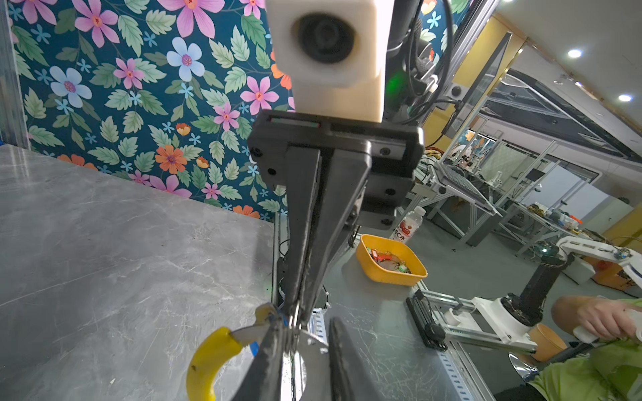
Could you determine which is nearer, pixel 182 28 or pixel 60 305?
pixel 60 305

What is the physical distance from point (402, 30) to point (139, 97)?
27.36 inches

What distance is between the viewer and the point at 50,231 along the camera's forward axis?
1.447 feet

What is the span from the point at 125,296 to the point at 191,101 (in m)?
0.469

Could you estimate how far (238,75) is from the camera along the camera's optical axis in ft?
1.960

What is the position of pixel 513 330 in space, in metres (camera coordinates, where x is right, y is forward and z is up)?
(0.683, 0.741, -0.395)

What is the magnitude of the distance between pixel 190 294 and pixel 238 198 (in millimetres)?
369

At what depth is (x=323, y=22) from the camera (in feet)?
0.242

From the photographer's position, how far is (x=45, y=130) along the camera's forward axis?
0.613 m

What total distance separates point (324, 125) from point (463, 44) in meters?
0.686

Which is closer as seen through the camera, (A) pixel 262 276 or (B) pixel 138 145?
(A) pixel 262 276

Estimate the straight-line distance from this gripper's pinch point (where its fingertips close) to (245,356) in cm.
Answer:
39.9

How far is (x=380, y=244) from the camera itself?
0.851 m

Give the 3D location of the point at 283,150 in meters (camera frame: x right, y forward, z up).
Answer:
(-0.016, 0.142, 0.031)

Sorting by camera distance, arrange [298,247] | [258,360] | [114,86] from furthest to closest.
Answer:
1. [114,86]
2. [298,247]
3. [258,360]

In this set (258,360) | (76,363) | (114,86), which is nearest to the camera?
(258,360)

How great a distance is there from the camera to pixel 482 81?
0.511 metres

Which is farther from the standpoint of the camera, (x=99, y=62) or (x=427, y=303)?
(x=427, y=303)

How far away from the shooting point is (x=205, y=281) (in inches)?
19.51

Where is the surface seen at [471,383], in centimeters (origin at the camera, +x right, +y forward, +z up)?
(42.1, 57.5, -43.2)

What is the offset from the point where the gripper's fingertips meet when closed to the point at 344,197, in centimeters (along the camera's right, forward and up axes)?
(2.0, 2.7, 5.4)

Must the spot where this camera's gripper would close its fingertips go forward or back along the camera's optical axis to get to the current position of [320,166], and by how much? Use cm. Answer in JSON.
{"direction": "forward", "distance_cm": 3.8}

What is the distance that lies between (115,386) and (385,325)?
0.564 metres

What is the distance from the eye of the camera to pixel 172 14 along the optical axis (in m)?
0.523

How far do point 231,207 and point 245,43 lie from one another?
18.33 inches

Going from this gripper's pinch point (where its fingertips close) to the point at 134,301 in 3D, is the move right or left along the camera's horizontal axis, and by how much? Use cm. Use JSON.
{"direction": "left", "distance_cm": 31.3}

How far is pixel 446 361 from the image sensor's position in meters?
0.595
